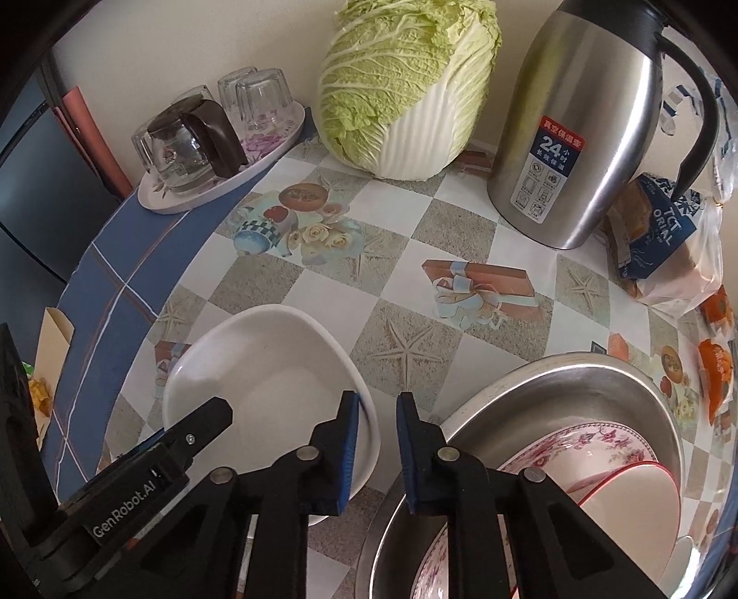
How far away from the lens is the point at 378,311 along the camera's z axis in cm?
20.4

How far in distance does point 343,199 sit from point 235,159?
0.14 meters

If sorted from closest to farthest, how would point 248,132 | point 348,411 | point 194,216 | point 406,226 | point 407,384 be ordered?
point 348,411 → point 407,384 → point 406,226 → point 194,216 → point 248,132

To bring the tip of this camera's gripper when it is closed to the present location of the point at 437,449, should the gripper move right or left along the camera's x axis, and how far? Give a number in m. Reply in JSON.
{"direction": "right", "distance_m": 0.019}

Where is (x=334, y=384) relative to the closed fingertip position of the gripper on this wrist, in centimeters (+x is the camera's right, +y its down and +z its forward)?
(-2.7, 0.3, 5.1)

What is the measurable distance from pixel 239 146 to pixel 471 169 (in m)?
0.25

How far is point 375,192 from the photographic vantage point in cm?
25.1

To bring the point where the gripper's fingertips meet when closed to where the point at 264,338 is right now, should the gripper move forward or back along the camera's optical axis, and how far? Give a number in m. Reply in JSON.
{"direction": "forward", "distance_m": 0.027}

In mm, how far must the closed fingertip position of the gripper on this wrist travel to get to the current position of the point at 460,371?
80

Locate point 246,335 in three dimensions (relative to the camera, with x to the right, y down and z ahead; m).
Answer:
(-0.071, 0.006, 0.148)

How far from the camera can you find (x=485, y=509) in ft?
0.17

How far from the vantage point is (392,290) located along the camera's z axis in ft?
0.69

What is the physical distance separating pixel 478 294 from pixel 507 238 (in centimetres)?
7.2

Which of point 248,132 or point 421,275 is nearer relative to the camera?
point 421,275

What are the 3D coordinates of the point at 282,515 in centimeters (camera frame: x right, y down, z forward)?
(-2.1, 4.4, 5.2)

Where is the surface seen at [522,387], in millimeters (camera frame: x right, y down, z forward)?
(72, 31, 122)

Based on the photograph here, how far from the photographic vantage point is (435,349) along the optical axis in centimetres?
19.2

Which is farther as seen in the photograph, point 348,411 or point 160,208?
point 160,208

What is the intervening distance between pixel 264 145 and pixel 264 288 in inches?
8.94

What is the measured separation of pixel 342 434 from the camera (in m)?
0.09

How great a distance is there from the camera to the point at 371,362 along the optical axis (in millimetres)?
190

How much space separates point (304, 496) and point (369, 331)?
0.464ft

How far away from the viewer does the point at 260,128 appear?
0.987 ft

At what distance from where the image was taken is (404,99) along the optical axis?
5.87 inches

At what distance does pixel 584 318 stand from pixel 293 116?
421mm

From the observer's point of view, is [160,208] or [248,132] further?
[248,132]

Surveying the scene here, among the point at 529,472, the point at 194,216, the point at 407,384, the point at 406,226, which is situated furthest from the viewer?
the point at 194,216
